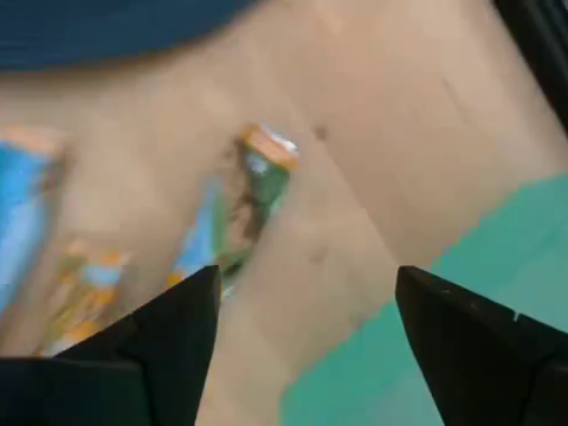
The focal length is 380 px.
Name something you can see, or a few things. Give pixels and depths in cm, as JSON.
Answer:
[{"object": "rearmost bar", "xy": [246, 202], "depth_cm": 20.4}]

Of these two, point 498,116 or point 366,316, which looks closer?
point 366,316

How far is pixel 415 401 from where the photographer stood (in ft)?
0.78

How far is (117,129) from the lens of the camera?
0.20 meters

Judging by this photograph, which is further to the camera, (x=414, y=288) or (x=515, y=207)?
(x=515, y=207)

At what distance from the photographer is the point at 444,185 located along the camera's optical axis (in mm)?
243

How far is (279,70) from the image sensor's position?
0.22 meters

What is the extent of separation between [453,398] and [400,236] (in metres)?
0.16

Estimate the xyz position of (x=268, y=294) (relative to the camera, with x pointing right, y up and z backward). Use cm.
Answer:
(-0.9, -4.6, -21.6)

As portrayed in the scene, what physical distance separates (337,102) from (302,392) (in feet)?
0.54

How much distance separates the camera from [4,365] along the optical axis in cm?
3.4

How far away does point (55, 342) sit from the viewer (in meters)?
0.17

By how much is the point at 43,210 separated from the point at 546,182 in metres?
0.29

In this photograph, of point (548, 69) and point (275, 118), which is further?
point (548, 69)

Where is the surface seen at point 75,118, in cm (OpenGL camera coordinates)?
(-10.7, 4.8, -19.3)

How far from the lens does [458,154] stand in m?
0.25

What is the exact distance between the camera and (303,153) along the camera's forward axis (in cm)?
22.1

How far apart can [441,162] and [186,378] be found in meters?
0.21
